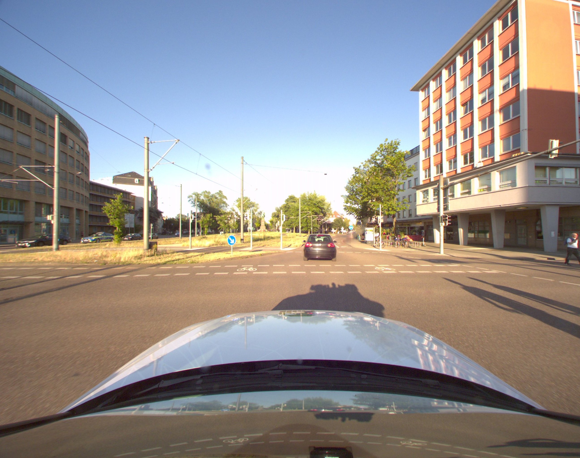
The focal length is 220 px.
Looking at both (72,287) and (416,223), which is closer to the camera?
(72,287)

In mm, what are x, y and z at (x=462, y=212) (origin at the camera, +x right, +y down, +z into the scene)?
(20711, -1811, 26724)

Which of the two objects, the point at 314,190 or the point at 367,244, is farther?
the point at 314,190

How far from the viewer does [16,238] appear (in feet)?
113

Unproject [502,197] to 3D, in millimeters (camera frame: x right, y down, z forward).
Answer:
(19081, -2691, 19823)

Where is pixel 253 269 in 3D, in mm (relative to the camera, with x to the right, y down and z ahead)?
(-1621, 1634, 8690)

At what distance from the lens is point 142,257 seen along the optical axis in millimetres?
12352

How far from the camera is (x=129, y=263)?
10599 millimetres

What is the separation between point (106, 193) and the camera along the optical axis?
233ft

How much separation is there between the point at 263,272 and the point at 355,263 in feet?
15.9

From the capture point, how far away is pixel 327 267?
30.3ft

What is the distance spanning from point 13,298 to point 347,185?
40.6 meters

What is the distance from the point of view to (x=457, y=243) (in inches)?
1159

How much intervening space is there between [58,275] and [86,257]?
4.55m

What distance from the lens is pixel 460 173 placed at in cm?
2382

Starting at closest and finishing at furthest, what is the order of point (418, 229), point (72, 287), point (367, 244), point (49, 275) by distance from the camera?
point (72, 287) < point (49, 275) < point (367, 244) < point (418, 229)

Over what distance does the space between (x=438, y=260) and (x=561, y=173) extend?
17519 mm

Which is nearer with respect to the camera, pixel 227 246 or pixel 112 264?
pixel 112 264

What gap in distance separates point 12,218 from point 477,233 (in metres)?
68.8

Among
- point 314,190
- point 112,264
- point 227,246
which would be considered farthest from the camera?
point 314,190

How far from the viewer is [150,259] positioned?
39.4 ft

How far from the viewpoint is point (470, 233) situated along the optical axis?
30.6m

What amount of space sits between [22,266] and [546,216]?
34.7m
